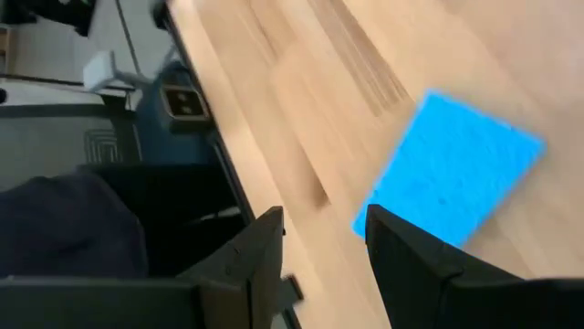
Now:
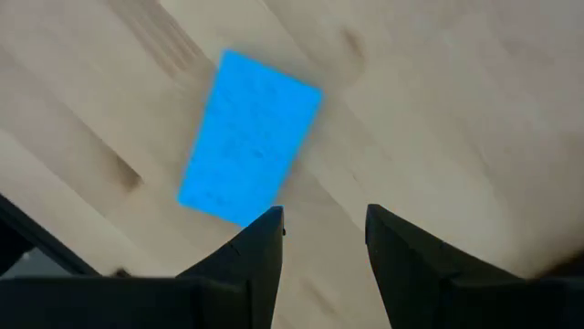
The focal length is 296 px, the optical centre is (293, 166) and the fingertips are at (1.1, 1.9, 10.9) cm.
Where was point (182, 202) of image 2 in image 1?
[355, 230]
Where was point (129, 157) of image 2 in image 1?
[324, 180]
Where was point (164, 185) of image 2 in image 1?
[346, 209]
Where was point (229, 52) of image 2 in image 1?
[434, 93]
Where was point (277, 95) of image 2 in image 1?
[485, 142]
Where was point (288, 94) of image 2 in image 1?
[501, 142]
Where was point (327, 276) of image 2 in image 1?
out of view
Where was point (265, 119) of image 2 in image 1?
[462, 166]
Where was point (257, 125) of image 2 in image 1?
[452, 172]
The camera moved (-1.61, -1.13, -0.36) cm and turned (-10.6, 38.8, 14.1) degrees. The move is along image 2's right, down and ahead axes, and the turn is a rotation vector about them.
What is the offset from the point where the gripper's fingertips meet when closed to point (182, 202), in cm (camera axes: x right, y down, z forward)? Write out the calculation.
In image 1: (355, 230)
Lens distortion: small
Corrected for the turn = (355, 230) rotated by (10.6, -38.8, -14.1) degrees = (153, 184)
Shift in x = 153 - 182 = -29 px
Pixels from centre = 153 - 293 = -140 px
Depth = (focal length * move right - pixels from centre * move ahead) / shift = (296 * (-1.61) - (-140) * (-0.36)) / (-29) = (-476.56 - 50.4) / (-29) = -526.96 / (-29) = 18.2 cm
Right of the camera = (x - centre x) * depth / focal length = (182 - 293) * 18.2 / 296 = -6.8 cm
Down from the camera = (y - centre y) * depth / focal length = (202 - 166) * 18.2 / 296 = 2.2 cm
Offset = (right, down, depth) - fingertips = (-6.8, 2.2, 18.2) - (1.1, 1.9, 10.9) = (-7.9, 0.3, 7.3) cm
Would the fingertips close on that exact spot? no
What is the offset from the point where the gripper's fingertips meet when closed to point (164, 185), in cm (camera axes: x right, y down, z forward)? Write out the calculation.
In image 1: (346, 209)
Lens distortion: small
Corrected for the turn = (346, 209) rotated by (10.6, -38.8, -14.1) degrees = (137, 166)
Shift in x = 137 - 164 = -27 px
Pixels from centre = 137 - 293 = -156 px
Depth = (focal length * move right - pixels from centre * move ahead) / shift = (296 * (-1.61) - (-156) * (-0.36)) / (-27) = (-476.56 - 56.16) / (-27) = -532.72 / (-27) = 19.7 cm
Right of the camera = (x - centre x) * depth / focal length = (164 - 293) * 19.7 / 296 = -8.6 cm
Down from the camera = (y - centre y) * depth / focal length = (185 - 166) * 19.7 / 296 = 1.3 cm
Offset = (right, down, depth) - fingertips = (-8.6, 1.3, 19.7) - (1.1, 1.9, 10.9) = (-9.7, -0.6, 8.8) cm
Would the fingertips close on that exact spot? no
